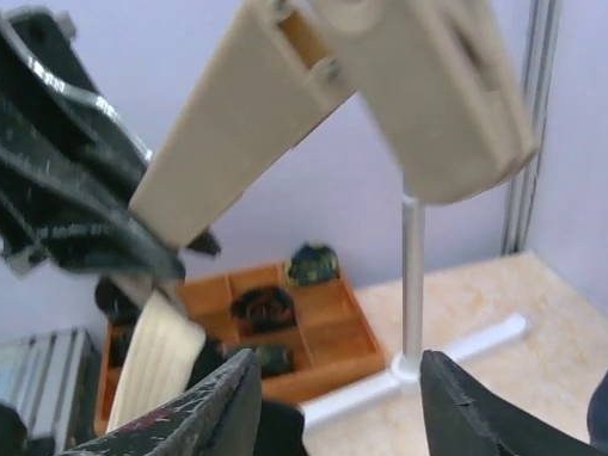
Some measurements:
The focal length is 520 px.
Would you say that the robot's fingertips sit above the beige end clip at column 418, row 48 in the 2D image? no
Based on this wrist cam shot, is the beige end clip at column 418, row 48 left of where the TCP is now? no
